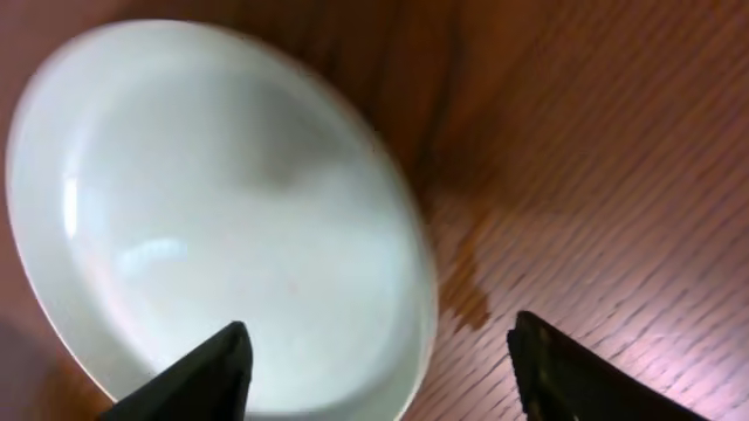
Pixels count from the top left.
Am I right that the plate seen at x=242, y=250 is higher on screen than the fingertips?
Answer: yes
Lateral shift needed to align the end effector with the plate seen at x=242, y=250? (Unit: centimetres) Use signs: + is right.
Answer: -5.1
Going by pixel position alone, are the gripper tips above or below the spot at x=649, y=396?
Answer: above
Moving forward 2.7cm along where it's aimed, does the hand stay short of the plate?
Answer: yes
